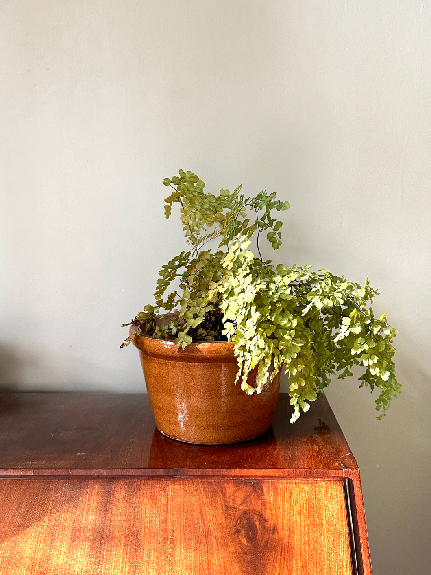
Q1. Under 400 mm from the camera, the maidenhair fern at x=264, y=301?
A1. no

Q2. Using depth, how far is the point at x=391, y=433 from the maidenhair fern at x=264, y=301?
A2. 481 mm

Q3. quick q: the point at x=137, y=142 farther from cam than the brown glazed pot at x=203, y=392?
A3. yes

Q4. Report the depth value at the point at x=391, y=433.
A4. 1036 mm

